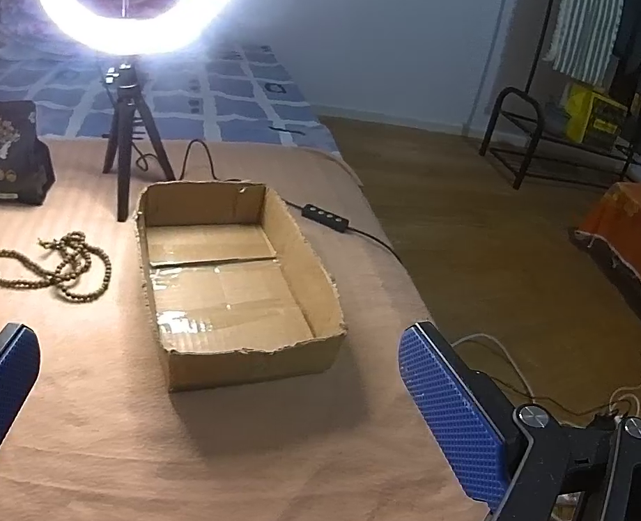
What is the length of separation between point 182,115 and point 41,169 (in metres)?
0.424

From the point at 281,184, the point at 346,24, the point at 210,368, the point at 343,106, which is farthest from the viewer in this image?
the point at 343,106

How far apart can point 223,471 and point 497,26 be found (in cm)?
221.7

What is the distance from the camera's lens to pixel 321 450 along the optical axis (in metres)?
0.350

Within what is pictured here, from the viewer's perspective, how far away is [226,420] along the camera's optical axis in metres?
0.348

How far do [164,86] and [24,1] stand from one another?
539mm

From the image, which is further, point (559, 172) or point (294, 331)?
point (559, 172)

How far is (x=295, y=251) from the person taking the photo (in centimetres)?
48.7

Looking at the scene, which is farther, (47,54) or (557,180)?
(557,180)

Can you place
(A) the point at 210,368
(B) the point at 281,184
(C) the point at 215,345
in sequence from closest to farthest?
(A) the point at 210,368
(C) the point at 215,345
(B) the point at 281,184

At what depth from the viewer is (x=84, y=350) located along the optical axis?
35.3cm

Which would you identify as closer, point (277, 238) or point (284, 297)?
point (284, 297)

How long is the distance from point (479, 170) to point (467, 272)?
32.10 inches

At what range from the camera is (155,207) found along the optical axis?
0.497 meters

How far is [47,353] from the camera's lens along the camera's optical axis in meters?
0.336

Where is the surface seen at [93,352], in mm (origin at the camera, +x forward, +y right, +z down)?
(355, -206, 93)

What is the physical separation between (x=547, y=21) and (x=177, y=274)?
6.009ft

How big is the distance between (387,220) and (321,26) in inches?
36.52

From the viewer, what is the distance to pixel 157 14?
41.2 centimetres

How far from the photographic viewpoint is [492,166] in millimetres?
1913

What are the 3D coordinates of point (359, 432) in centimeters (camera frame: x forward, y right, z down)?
(37.3, 4.2, 15.7)

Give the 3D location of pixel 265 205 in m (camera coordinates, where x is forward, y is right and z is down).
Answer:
(0.548, -0.070, -0.071)

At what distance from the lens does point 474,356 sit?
94.5 cm
